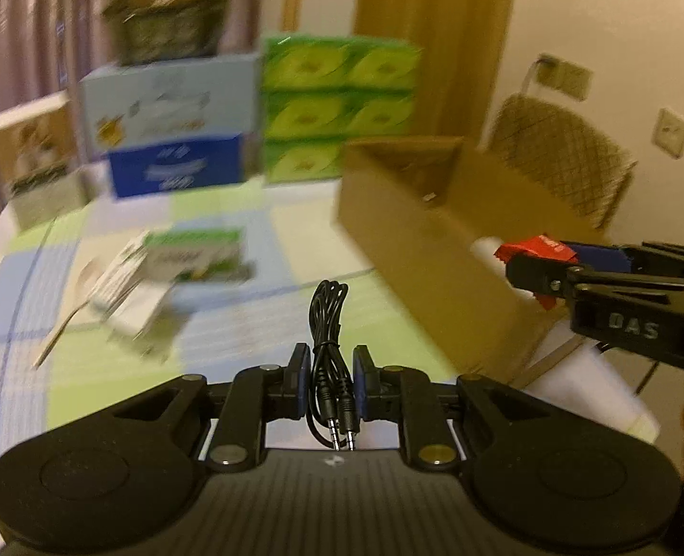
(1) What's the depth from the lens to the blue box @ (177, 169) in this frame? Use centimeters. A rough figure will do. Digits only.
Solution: 51
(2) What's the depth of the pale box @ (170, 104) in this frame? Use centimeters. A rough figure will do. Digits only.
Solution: 44
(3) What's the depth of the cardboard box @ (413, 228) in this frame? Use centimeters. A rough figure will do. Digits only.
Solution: 35
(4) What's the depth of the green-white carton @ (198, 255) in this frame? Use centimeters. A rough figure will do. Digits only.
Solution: 37
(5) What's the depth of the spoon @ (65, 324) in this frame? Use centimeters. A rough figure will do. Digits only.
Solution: 31
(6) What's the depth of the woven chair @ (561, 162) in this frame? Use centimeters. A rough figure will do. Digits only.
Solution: 74
